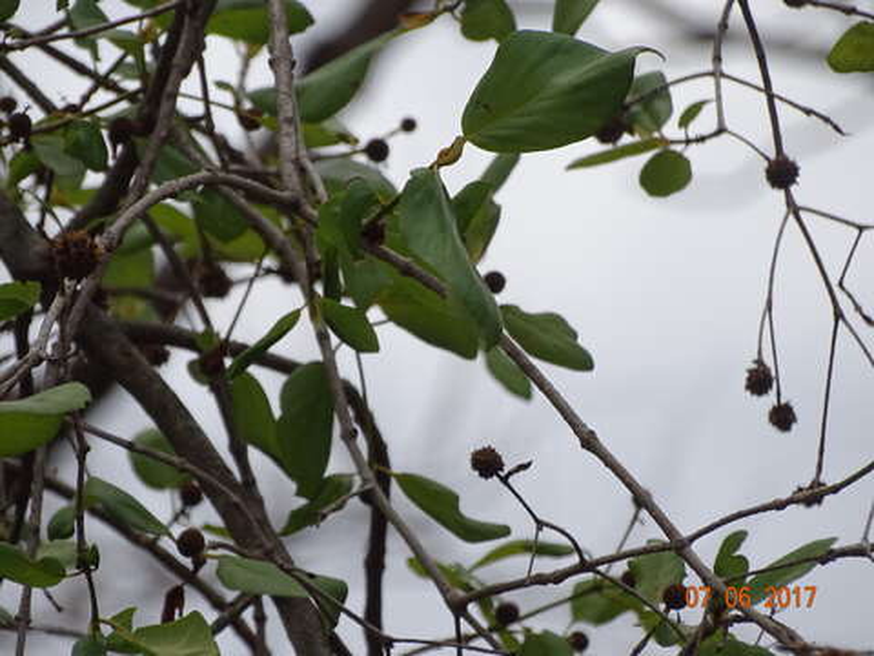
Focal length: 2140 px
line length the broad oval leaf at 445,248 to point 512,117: 8.5cm
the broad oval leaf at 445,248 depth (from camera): 72.4cm
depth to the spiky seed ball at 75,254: 78.6cm
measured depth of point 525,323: 96.3cm
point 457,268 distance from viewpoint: 71.6cm
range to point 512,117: 78.8cm
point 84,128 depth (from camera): 95.2cm
